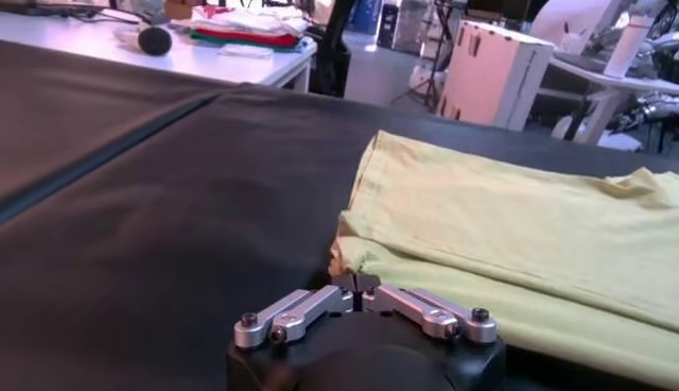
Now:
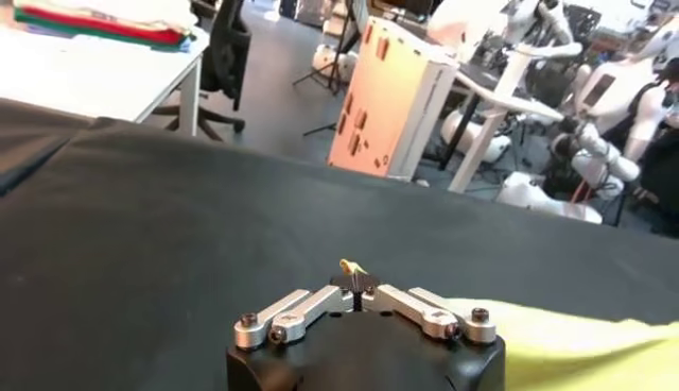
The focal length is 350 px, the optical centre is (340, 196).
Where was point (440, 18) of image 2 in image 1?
[543, 19]
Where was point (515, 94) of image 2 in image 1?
[629, 74]
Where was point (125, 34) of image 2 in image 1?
[257, 40]
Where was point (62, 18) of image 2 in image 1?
[218, 33]
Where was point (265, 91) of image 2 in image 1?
hidden
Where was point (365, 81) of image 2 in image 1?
[458, 80]
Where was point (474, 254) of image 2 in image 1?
[552, 170]
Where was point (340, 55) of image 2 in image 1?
[435, 73]
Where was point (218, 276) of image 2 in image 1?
[323, 158]
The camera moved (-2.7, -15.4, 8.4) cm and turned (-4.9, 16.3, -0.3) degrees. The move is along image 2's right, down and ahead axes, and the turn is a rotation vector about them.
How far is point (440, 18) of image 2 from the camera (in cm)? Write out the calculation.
Match in image 1: (543, 19)
Lens distortion: small
Corrected for the turn = (543, 19) rotated by (4.9, -16.3, 0.3) degrees = (433, 3)
Shift in y = 3 − 18 = -15 px
Pixels from centre = 3 − 196 = -193 px
Depth = (focal length × move down − pixels from centre × move ahead) / shift = (350 × (-15.4) − (-193) × 8.4) / (-15) = (-5390 − (-1621.2)) / (-15) = -3768.8 / (-15) = 251.3 cm
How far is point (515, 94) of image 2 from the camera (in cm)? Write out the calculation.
Match in image 1: (629, 74)
Lens distortion: small
Corrected for the turn = (629, 74) rotated by (4.9, -16.3, 0.3) degrees = (497, 64)
Shift in y = 64 − 94 = -30 px
Pixels from centre = 64 − 196 = -132 px
Depth = (focal length × move down − pixels from centre × move ahead) / shift = (350 × (-15.4) − (-132) × 8.4) / (-30) = (-5390 − (-1108.8)) / (-30) = -4281.2 / (-30) = 142.7 cm
